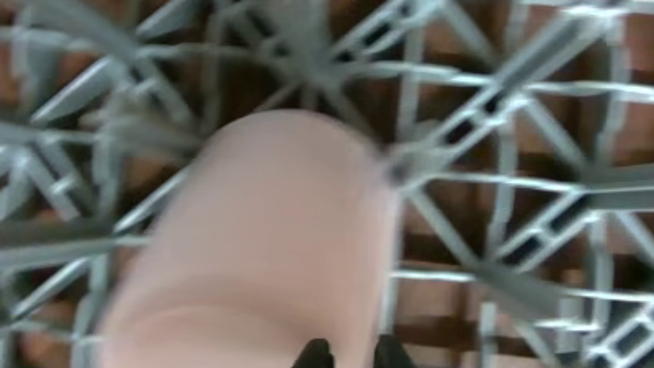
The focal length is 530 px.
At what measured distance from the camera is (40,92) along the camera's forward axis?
0.21 meters

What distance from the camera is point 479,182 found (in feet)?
0.68

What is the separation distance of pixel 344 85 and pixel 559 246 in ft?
0.34

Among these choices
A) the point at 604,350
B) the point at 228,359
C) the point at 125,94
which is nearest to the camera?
the point at 228,359

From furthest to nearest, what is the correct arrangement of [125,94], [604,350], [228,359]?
[125,94] → [604,350] → [228,359]

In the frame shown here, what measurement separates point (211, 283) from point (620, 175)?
0.14 m

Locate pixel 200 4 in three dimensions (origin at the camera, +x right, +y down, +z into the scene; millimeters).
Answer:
(-50, -72, 213)

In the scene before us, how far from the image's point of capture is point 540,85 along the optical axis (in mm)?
201

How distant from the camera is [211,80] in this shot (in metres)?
0.21

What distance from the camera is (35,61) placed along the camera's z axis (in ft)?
0.70

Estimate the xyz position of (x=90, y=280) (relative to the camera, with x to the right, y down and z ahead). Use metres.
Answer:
(-0.092, 0.038, 0.210)

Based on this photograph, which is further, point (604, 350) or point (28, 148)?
point (28, 148)

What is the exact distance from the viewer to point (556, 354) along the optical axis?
19.7 cm

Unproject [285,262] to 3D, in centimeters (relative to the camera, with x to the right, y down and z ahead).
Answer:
(-0.8, 1.6, 11.0)

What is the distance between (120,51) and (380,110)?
0.333 feet

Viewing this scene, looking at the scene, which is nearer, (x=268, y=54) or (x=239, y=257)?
(x=239, y=257)

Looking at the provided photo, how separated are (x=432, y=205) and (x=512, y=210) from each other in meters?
0.03

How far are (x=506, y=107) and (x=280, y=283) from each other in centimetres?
12.8

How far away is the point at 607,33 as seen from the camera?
7.77 inches

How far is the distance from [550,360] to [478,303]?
33mm

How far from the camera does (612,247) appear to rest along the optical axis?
20.3 centimetres

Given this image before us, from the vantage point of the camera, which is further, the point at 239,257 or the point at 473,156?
the point at 473,156

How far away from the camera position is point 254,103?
212 millimetres
